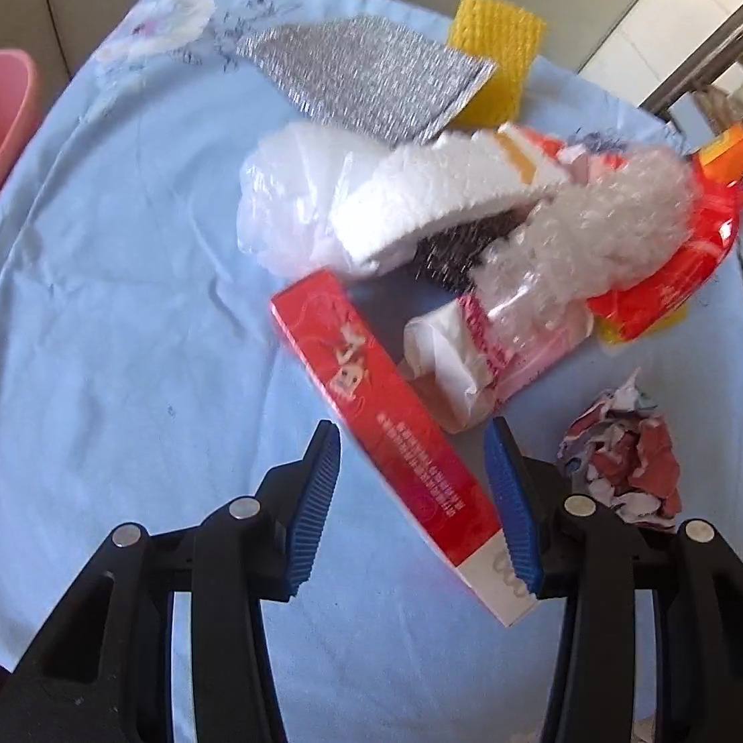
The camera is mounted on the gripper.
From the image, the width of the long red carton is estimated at twenty-two millimetres.
